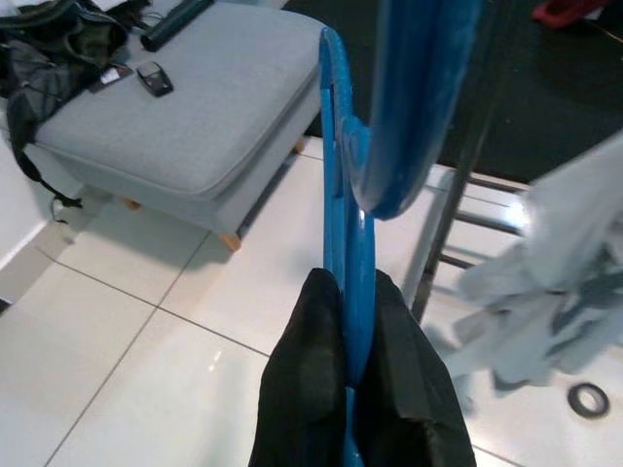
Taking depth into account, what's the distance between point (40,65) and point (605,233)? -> Roughly 88.4 centimeters
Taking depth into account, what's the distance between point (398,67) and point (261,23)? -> Roughly 88.6 centimeters
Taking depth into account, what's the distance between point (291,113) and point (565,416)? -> Roughly 77.1 centimeters
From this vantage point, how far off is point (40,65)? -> Roughly 70.5 centimeters
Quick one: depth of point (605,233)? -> Roughly 32.4 centimeters
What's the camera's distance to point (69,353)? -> Roughly 83.4 centimeters
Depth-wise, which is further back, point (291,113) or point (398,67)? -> Point (291,113)
